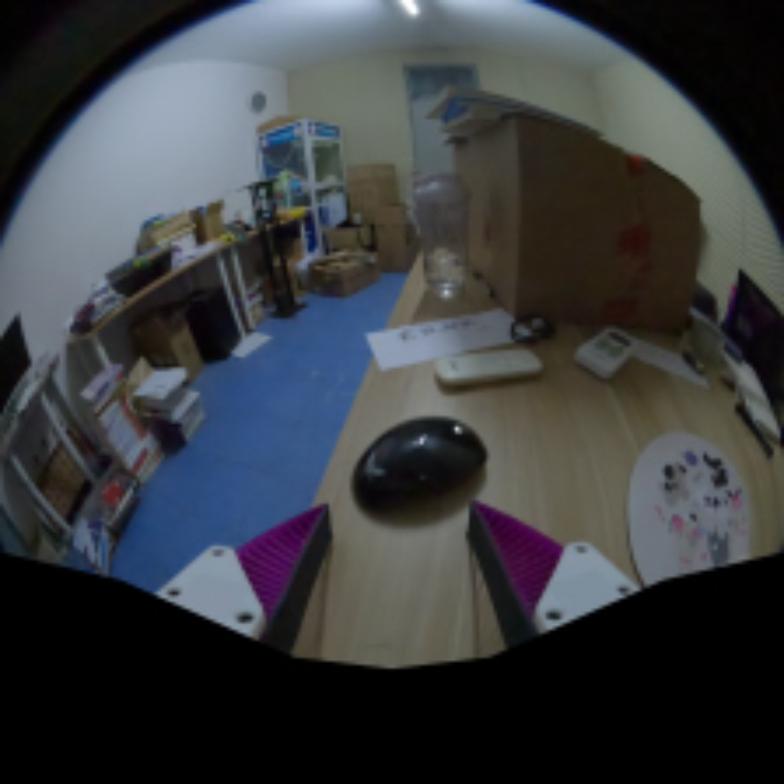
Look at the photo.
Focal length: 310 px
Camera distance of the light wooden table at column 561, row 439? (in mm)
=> 246
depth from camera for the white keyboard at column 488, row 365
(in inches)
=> 12.6
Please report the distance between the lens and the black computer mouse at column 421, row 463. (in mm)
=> 209
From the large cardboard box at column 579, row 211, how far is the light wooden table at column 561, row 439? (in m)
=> 0.308
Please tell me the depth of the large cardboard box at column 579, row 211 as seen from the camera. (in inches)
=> 11.8
